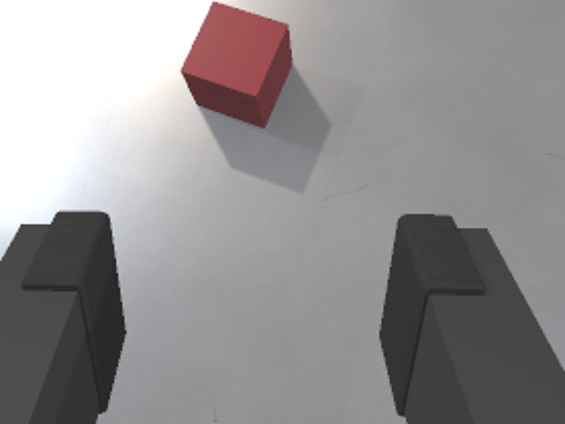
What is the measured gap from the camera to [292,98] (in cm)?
21.3

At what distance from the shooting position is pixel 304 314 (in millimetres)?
195

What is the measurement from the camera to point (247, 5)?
0.224m

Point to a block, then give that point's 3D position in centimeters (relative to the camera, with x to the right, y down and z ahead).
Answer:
(239, 64), at (-1.3, -4.4, 19.0)

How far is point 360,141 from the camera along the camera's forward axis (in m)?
0.208

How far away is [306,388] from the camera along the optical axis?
189mm

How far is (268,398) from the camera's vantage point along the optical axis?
18.9cm

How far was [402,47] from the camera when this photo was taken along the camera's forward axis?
8.48 inches

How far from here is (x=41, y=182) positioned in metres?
0.212
